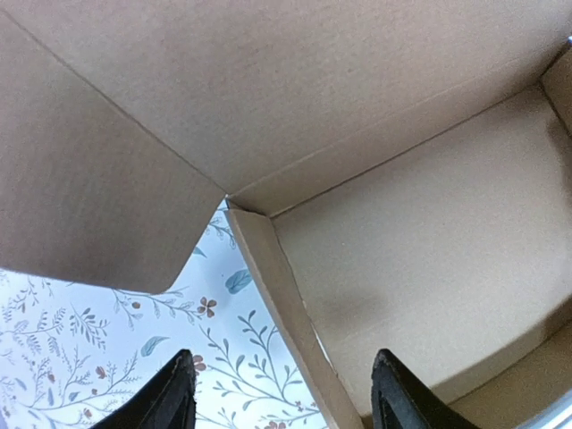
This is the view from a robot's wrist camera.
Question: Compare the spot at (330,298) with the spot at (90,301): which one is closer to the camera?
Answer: spot at (330,298)

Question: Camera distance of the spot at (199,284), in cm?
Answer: 20.9

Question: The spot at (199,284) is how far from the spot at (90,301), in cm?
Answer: 11.2

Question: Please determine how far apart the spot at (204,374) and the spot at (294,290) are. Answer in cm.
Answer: 9.5

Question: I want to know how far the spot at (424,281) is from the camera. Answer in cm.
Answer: 18.4

